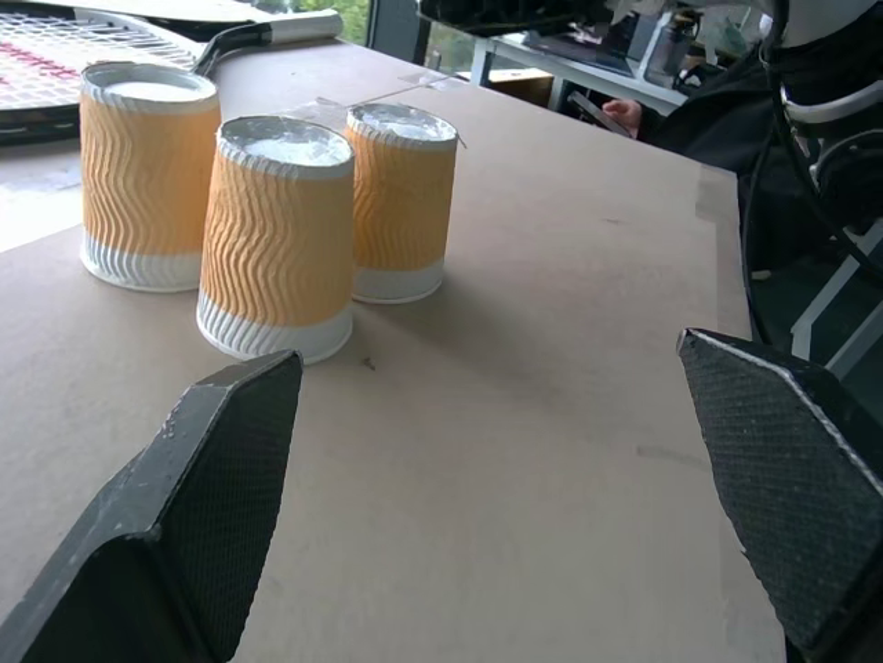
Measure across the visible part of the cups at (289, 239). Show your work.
True size ≈ 5.8 cm
Edges: (205, 233), (352, 245)
Size in pixels = √((352 − 205)² + (245 − 233)²) = 147 px
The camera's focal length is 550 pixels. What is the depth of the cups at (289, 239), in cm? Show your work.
Distance from the camera = focal length × true size / size in pixels = 550 × 5.8 / 147 = 21.7 cm
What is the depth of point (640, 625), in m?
0.172
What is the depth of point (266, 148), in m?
0.202
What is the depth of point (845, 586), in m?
0.061
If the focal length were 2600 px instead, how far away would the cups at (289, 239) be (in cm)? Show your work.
Distance from the camera = focal length × true size / size in pixels = 2600 × 5.8 / 147 = 102.6 cm
